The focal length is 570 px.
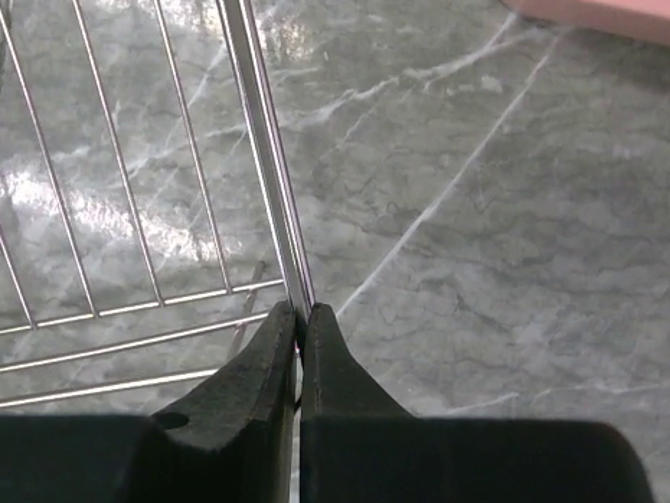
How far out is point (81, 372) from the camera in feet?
0.887

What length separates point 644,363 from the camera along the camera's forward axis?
24.5 cm

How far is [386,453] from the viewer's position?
0.032 metres

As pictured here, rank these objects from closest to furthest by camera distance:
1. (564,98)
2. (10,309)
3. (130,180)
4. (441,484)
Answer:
1. (441,484)
2. (564,98)
3. (130,180)
4. (10,309)

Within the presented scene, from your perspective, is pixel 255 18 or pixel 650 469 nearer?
pixel 255 18

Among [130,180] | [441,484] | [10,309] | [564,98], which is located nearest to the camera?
[441,484]

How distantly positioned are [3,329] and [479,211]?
0.228 m

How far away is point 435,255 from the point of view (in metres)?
0.241

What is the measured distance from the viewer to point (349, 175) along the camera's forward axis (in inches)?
9.28

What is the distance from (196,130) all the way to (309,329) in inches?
5.67

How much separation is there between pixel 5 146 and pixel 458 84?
197mm

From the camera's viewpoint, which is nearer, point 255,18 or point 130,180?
point 255,18

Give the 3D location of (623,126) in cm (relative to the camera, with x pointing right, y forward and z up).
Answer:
(11.3, 22.2, 4.9)

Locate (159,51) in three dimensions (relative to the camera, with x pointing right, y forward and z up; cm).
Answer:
(-7.2, 23.0, 8.2)

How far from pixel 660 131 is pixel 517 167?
0.055 metres

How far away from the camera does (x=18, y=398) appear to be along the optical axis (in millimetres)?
277

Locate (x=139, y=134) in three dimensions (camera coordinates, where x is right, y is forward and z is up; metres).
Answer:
(-0.084, 0.239, 0.050)

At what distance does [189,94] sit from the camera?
23.3cm

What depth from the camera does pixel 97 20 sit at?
0.229m

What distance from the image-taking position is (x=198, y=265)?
0.252 meters

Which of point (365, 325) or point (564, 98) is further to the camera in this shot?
point (365, 325)

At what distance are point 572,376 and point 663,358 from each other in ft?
0.126

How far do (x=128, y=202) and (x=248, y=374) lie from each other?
0.175 m
